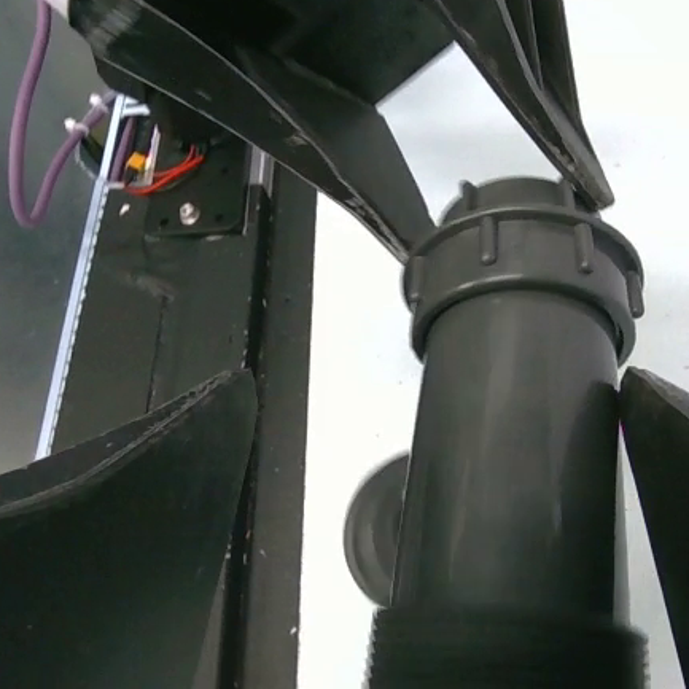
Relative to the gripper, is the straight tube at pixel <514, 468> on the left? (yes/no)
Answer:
no
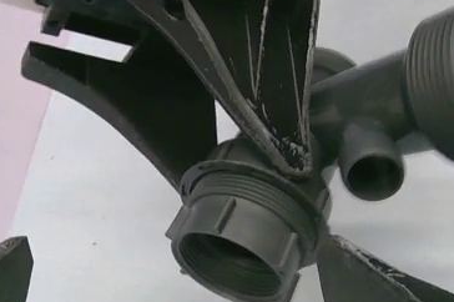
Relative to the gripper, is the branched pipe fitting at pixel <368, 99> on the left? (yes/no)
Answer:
no
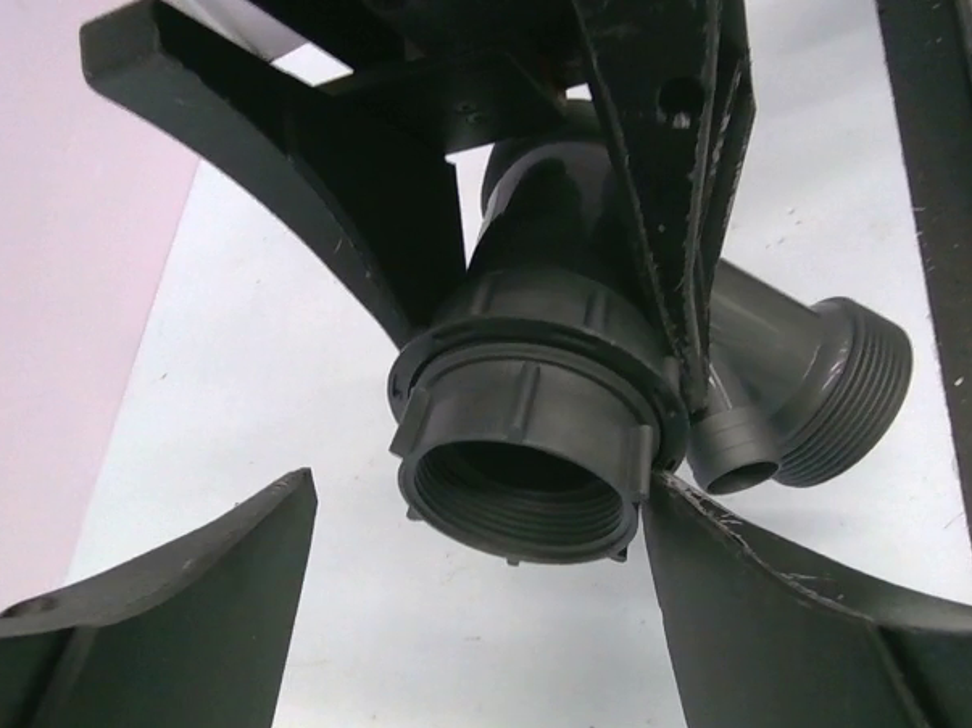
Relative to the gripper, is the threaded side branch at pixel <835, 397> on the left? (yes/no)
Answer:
no
